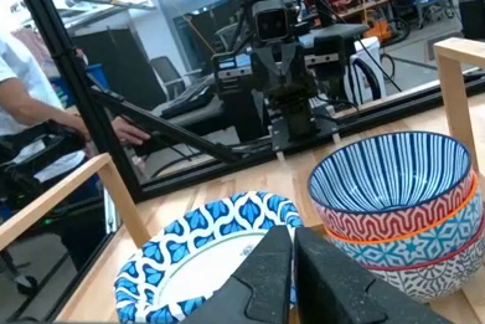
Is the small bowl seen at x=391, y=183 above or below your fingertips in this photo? Above.
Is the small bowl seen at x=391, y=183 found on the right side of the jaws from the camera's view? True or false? True.
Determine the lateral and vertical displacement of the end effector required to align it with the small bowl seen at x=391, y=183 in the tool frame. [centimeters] 10.8 centimetres to the right and 7.7 centimetres down.
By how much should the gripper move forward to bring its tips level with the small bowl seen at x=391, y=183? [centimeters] 23.8 centimetres.
